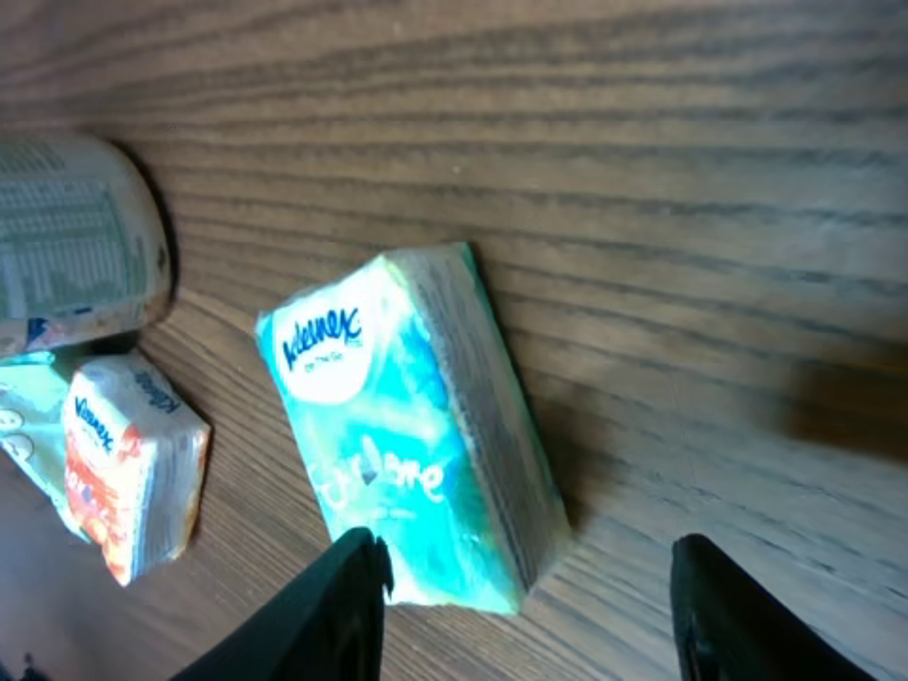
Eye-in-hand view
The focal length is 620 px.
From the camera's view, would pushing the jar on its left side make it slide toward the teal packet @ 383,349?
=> Yes
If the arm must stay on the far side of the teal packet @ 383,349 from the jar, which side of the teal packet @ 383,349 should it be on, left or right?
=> Right
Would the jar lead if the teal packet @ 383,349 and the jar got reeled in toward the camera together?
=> No
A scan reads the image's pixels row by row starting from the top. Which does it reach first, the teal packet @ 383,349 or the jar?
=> The jar
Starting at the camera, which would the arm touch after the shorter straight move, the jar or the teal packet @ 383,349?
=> The teal packet
